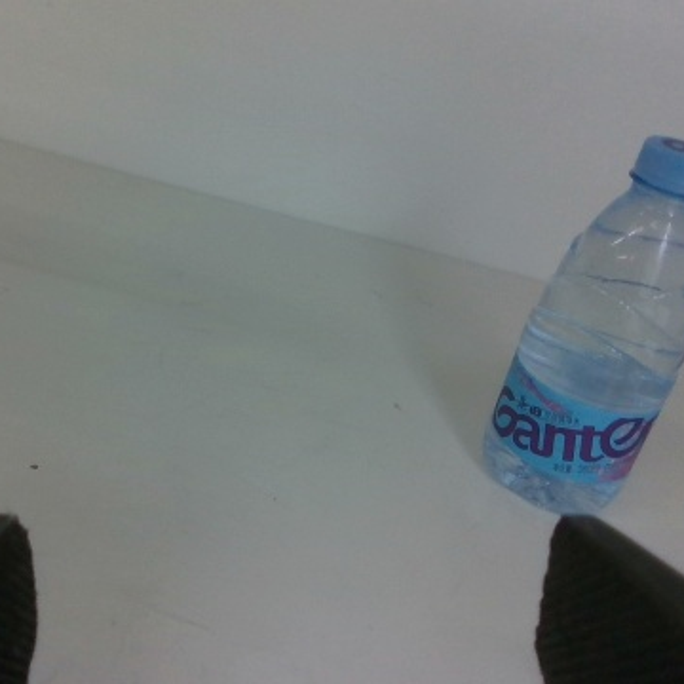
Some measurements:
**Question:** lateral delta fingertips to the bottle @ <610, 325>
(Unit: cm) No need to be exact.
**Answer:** 14 centimeters to the right, roughly.

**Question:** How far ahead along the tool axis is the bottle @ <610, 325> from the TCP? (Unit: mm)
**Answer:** 228 millimeters more.

